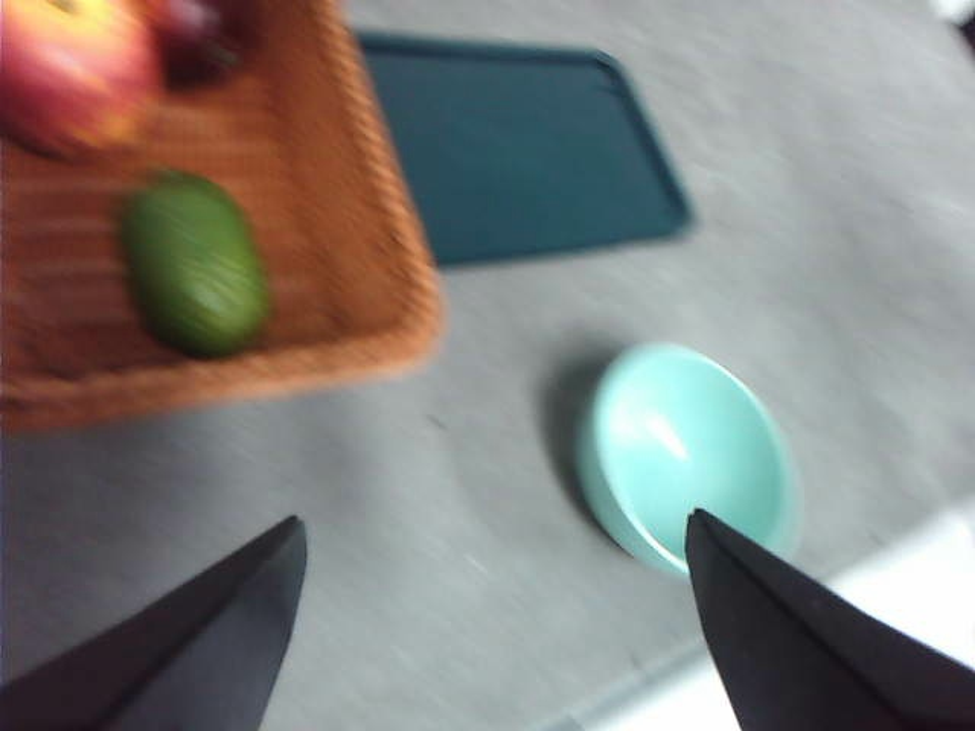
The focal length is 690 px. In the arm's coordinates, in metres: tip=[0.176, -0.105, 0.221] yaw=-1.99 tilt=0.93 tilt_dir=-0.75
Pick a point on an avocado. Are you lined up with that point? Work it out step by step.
Avocado: pixel (195, 285)
Going straight down, the gripper lands at: (306, 659)
Offset right in the picture ≈ -0.070 m
Offset up in the picture ≈ 0.124 m
Picture right, in the arm's axes = (cos(yaw), sin(yaw)) = (cos(-1.99), sin(-1.99)) = (-0.407, -0.913)
Picture up, in the arm's axes = (-sin(yaw), cos(yaw)) = (0.913, -0.407)
Move = offset right × picture right + offset up × picture up = -0.070 × (-0.407, -0.913) + 0.124 × (0.913, -0.407) = (0.142, 0.013) m
Target = tip + move = (0.176, -0.105) + (0.142, 0.013) = (0.318, -0.092) m
Distance to move = √(0.142² + 0.013²) = 0.143 m
Lined up (within 0.02 m)? 0.143 ≥ 0.02, so no
